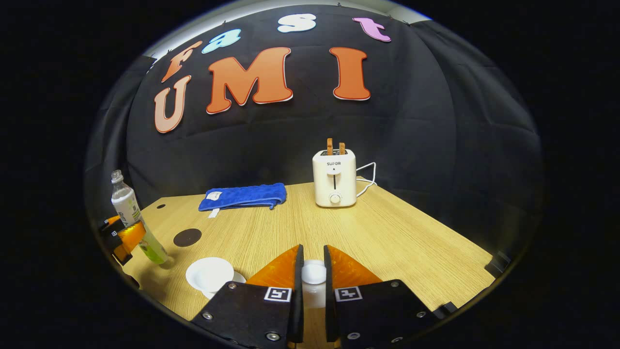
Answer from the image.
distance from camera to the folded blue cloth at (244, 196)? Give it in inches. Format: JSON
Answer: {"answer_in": 21.8}
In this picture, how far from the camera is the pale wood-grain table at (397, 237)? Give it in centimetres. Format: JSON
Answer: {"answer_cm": 27.2}
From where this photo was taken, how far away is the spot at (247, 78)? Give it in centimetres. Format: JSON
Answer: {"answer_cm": 49.3}
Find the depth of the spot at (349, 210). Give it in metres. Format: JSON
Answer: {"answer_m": 0.437}
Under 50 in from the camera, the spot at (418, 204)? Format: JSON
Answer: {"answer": true}
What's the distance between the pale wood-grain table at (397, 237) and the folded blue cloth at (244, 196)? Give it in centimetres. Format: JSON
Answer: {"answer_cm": 52.2}
